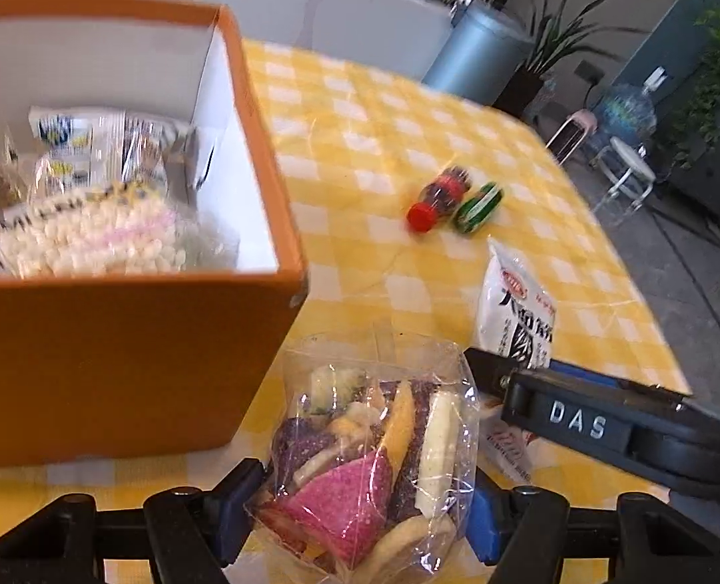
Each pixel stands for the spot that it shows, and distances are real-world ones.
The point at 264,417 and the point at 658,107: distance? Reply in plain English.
roughly 2718 mm
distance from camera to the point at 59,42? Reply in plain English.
The depth is 217 mm.
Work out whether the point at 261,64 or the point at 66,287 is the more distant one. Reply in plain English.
The point at 261,64 is further away.
